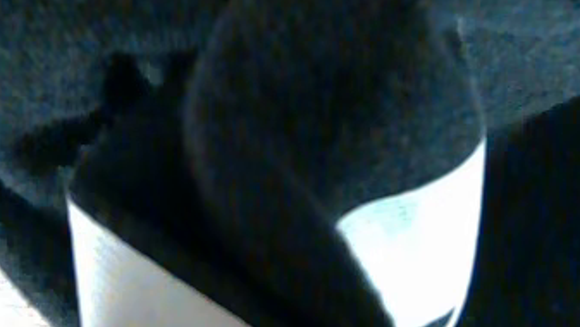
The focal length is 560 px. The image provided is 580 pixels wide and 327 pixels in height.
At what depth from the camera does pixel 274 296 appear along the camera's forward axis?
6.2cm

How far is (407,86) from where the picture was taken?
7.8 centimetres

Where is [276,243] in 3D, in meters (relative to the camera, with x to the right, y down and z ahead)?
(-0.002, 0.009, 0.064)

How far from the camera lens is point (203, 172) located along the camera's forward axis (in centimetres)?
6.7

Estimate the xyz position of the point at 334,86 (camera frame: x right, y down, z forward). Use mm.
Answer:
(6, -10, 75)

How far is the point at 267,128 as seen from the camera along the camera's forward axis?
0.237 feet

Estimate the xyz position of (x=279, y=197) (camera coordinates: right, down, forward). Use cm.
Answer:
(-0.1, 0.4, 6.7)

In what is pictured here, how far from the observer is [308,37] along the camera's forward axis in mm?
75

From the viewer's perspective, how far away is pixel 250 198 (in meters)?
0.066

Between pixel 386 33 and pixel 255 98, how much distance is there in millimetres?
20

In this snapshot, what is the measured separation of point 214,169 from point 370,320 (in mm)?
25

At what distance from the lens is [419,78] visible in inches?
3.11

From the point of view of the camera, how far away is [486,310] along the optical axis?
0.449ft

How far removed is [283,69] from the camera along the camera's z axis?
0.074 meters

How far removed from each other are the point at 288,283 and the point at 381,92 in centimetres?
3.0
